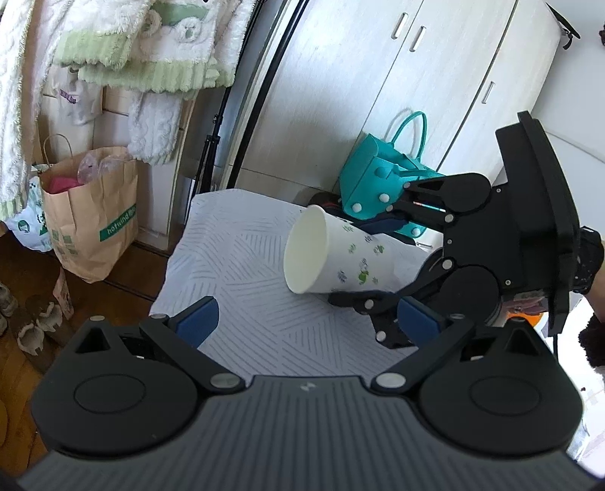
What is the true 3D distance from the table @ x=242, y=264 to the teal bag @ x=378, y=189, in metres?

0.56 metres.

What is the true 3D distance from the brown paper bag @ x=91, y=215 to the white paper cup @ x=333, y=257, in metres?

0.69 metres.

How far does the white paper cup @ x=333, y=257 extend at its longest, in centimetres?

9 centimetres.

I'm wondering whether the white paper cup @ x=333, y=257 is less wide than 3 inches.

Yes.

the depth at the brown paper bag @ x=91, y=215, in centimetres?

57 centimetres.

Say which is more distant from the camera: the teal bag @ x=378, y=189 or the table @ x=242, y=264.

The teal bag.

